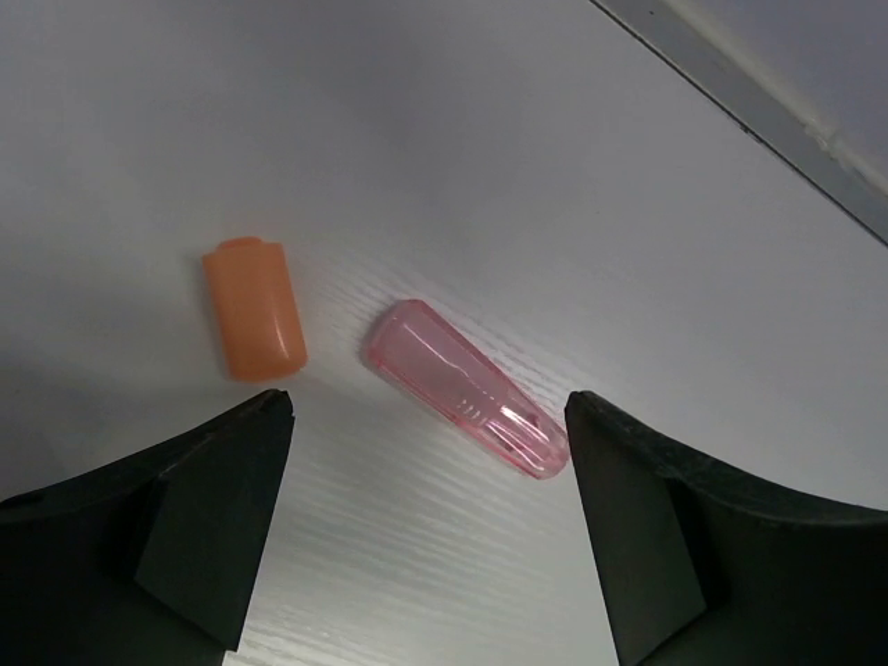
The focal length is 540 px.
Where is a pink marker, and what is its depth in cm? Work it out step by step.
Position in the image: (411, 347)
Edges: (448, 418), (495, 367)
Size in pixels = sqrt((495 - 448)**2 + (418 - 367)**2) = 69 px
Actual size ~ 2.4 cm
Depth = focal length * actual size / size in pixels = 540 * 2.4 / 69 = 18.8 cm
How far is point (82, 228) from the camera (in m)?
0.16
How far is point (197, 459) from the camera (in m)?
0.10
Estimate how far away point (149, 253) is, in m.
0.16
